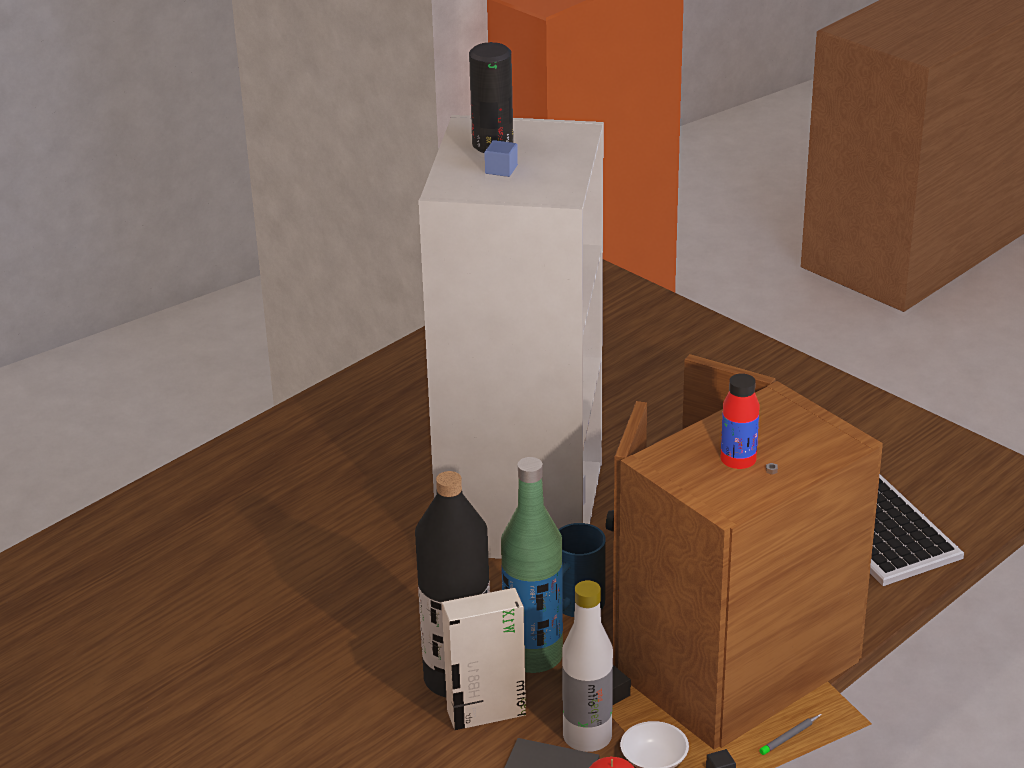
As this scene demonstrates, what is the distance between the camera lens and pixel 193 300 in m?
5.102

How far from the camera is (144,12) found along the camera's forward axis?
15.283ft

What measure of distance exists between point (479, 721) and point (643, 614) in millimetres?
243

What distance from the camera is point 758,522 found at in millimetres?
2308

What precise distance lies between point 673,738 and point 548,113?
149.7 cm

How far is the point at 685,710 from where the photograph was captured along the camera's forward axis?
2.483 m

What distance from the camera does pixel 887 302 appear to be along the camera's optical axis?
5.008 m

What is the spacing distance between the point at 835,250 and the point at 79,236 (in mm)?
1850

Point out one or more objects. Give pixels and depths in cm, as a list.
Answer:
- pen (787, 735): 247.1 cm
- bottle (587, 675): 239.8 cm

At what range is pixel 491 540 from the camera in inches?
108.89

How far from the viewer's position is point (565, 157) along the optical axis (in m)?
2.574

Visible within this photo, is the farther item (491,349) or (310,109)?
(310,109)

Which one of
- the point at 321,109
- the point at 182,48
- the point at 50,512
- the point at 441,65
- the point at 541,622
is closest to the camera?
the point at 541,622

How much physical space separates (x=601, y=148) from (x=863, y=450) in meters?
0.558

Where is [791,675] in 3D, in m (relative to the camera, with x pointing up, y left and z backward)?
(-0.359, -0.344, -2.499)

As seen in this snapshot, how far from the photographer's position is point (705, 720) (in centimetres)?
245.6

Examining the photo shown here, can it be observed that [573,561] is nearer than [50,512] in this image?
Yes

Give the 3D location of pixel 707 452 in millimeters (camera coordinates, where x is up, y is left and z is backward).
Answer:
(-81, -231, -2403)
